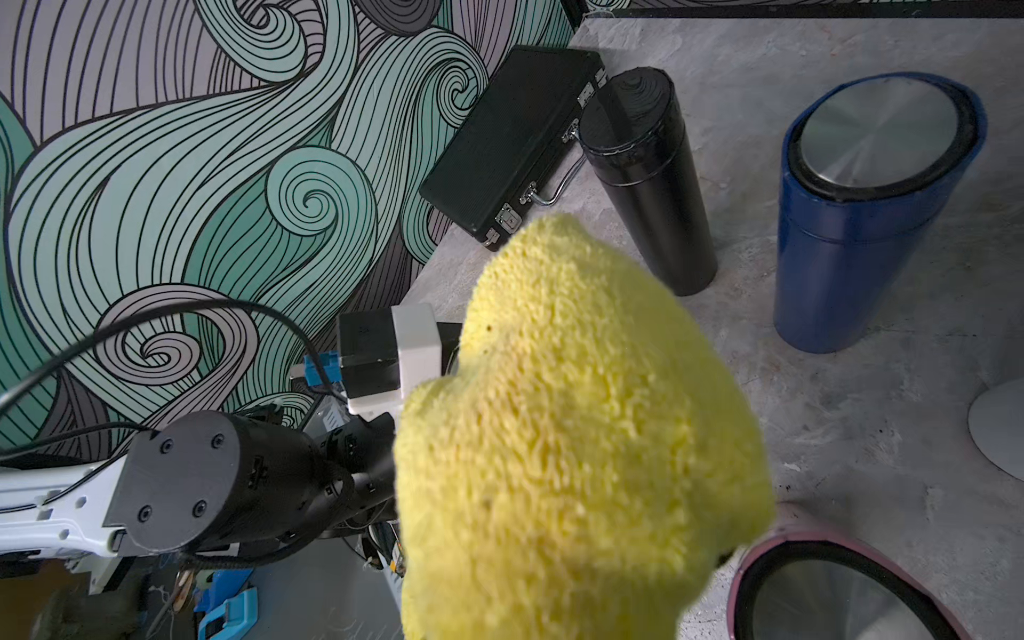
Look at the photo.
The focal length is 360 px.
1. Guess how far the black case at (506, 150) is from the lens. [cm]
about 54.5 cm
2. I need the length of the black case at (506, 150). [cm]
about 29.7 cm
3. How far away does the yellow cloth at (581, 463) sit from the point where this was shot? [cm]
about 4.9 cm
